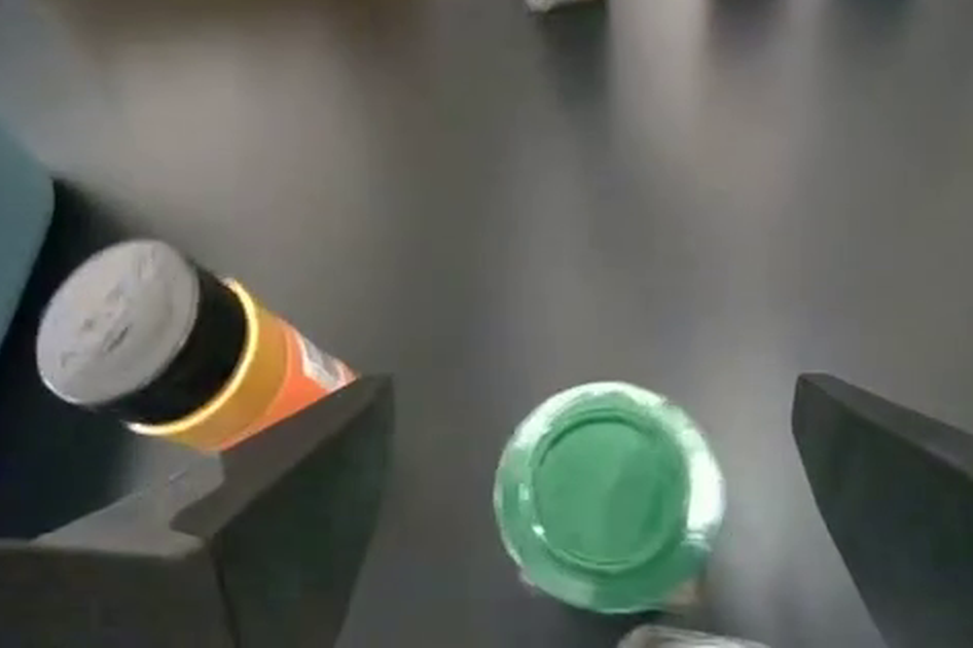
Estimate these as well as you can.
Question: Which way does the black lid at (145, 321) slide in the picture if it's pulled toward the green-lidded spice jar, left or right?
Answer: right

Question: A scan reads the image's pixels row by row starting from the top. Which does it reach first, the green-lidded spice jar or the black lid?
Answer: the black lid

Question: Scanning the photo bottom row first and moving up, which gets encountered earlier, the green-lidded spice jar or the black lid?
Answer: the green-lidded spice jar

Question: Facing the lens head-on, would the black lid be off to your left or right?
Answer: right

